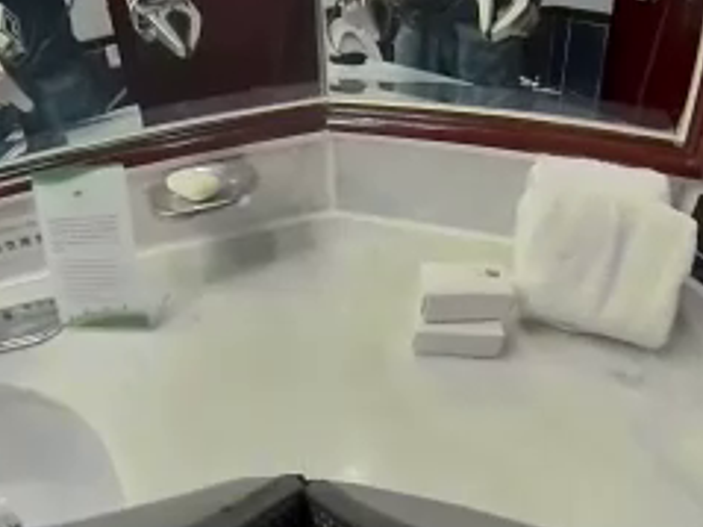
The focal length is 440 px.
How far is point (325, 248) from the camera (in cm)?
46.5
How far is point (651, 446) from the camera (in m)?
0.24
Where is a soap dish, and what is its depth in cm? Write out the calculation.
Position in the image: (233, 175)
Endpoints: (150, 201), (258, 174)
Apparent size = √((258 − 150)² + (201 − 174)²) = 111 px
True size ≈ 10.8 cm
Depth = focal length × true size / apparent size = 440 × 10.8 / 111 = 42.8 cm
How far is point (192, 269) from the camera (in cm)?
45.6
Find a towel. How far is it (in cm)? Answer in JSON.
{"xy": [601, 239], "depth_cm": 30.4}
